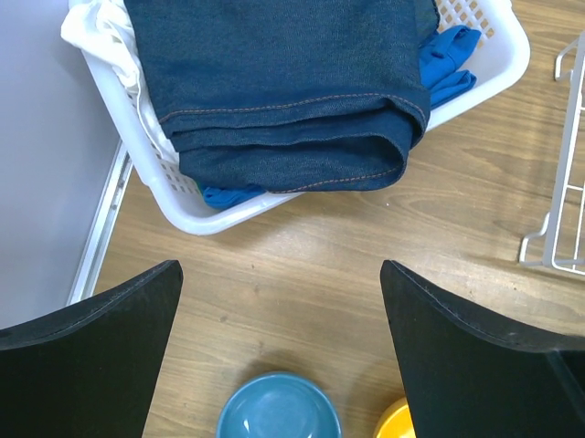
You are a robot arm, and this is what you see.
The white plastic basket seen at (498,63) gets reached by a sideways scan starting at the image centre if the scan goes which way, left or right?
right
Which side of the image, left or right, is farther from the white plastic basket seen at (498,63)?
left
